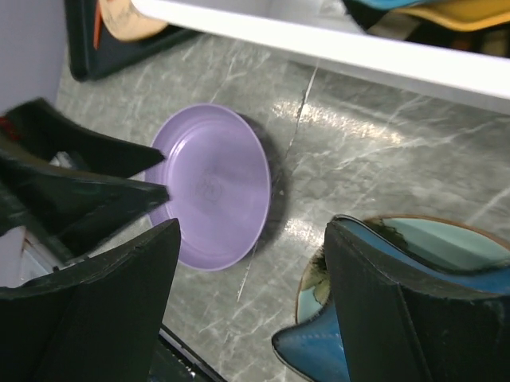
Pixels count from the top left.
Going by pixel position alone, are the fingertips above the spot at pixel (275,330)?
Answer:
yes
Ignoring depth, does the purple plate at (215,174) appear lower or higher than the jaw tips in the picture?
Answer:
higher
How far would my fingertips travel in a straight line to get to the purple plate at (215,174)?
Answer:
about 25.1 centimeters
